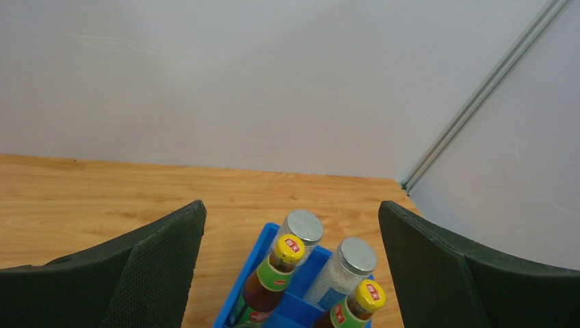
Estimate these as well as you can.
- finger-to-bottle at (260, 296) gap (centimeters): 24.8
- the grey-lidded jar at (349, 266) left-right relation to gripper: right
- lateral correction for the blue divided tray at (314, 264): right
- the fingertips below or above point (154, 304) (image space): above
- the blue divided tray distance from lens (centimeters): 50.0
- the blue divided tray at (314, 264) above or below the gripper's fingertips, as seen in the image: below
